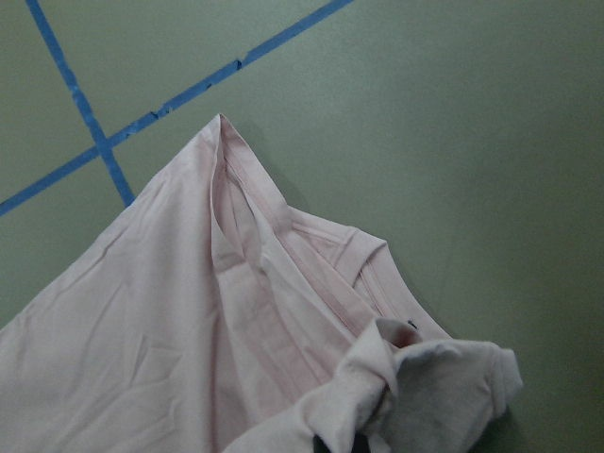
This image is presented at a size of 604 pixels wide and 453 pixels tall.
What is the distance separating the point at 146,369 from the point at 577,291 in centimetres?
29.0

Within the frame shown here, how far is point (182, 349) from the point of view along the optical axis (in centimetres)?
30.2

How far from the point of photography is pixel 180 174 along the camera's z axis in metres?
0.32

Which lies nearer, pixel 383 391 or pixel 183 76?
pixel 383 391

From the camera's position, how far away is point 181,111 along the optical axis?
0.34 metres

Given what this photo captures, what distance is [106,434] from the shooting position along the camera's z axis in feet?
0.98

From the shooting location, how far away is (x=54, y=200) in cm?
34.0

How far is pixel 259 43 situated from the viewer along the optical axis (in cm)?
34.9

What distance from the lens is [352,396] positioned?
0.18 m

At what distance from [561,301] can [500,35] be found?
195 millimetres

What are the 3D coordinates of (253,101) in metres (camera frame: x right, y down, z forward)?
(-0.039, -0.096, 0.338)

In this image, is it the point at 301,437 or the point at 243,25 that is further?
the point at 243,25

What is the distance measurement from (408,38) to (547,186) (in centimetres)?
14.9

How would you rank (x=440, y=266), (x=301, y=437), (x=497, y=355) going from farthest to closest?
(x=440, y=266) > (x=497, y=355) > (x=301, y=437)

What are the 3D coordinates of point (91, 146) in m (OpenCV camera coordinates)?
(-0.168, -0.062, 0.346)

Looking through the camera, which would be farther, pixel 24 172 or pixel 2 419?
pixel 24 172

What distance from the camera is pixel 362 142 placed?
0.32 metres

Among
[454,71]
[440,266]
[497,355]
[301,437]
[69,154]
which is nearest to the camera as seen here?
[301,437]

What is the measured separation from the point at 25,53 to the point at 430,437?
17.12 inches

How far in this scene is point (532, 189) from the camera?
29.5 centimetres

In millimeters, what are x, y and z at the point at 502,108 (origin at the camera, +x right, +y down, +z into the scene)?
(142, -83, 310)

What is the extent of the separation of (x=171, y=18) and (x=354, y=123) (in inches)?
7.17

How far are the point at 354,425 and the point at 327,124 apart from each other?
219mm
